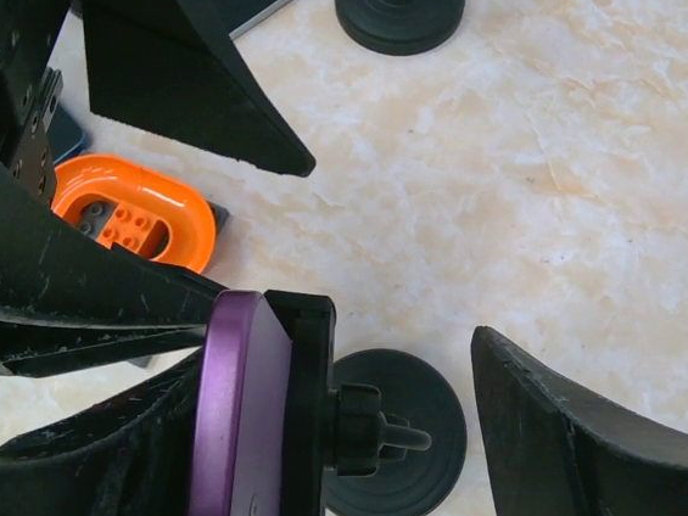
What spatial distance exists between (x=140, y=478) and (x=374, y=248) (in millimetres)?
320

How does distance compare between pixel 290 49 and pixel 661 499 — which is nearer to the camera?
pixel 661 499

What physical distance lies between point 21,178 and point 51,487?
10.2cm

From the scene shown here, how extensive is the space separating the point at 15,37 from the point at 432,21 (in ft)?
1.268

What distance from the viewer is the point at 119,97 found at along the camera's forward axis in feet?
0.561

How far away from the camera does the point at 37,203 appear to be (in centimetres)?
9.0

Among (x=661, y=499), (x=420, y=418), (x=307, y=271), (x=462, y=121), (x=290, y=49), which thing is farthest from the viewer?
(x=290, y=49)

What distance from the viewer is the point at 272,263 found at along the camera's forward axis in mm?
392

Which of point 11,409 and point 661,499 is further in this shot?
point 11,409

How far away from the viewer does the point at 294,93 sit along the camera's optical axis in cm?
43.7

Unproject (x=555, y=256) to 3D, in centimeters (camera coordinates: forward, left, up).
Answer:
(38.1, -15.8, 0.1)

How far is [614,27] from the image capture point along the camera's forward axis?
44.2 cm

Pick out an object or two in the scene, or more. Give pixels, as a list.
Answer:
- purple phone [244,419]

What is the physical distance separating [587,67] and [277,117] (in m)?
0.361

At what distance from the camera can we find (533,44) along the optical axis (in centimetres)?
44.1

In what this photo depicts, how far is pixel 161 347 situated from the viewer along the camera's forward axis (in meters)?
0.170

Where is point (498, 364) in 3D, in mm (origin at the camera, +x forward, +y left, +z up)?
(115, -35, -24)

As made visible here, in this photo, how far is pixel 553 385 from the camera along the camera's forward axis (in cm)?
9.5
